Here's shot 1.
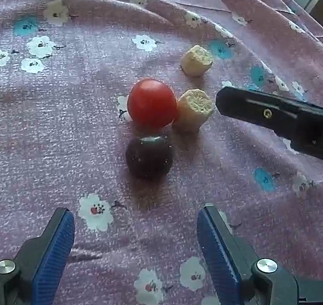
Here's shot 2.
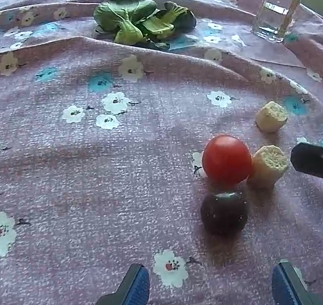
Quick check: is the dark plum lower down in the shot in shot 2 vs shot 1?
yes

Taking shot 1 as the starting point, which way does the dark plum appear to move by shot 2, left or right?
right

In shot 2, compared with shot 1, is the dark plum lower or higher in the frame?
lower

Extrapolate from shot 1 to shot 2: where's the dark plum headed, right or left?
right

